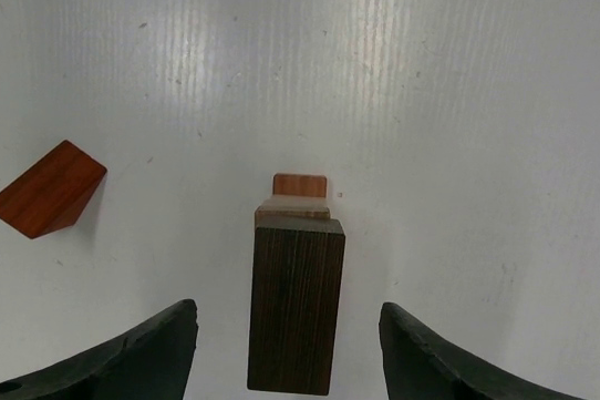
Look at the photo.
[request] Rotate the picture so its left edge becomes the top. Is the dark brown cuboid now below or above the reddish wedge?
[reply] Below
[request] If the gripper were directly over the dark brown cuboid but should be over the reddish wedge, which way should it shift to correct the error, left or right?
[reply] Left
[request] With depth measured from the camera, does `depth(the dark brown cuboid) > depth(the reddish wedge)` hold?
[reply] No
